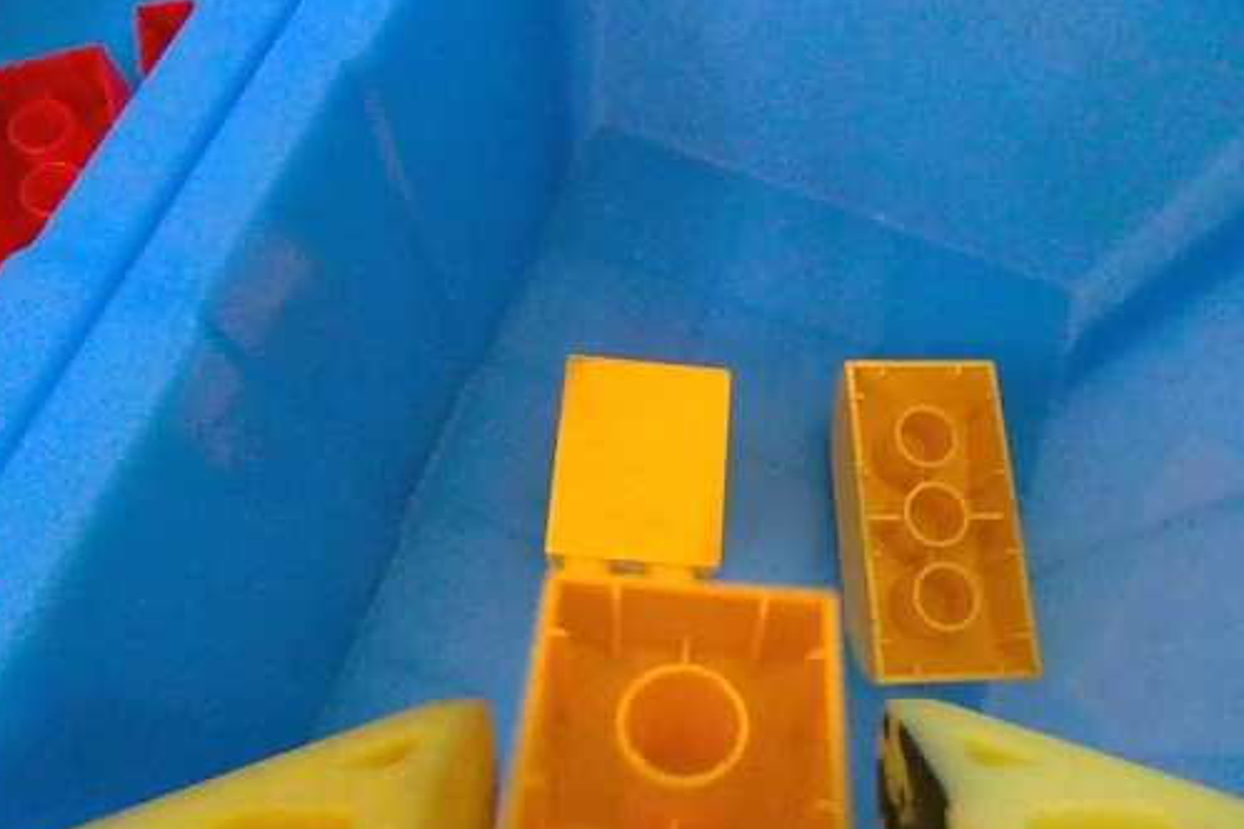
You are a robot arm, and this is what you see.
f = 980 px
If the wrist turned the camera toward the bright blue plastic tray at column 1065, row 81, would it be turning right or left?
Answer:
right
To get the bright blue plastic tray at column 1065, row 81 out of the picture by the shortest sideways route, do I slide it right or left?
Answer:
right
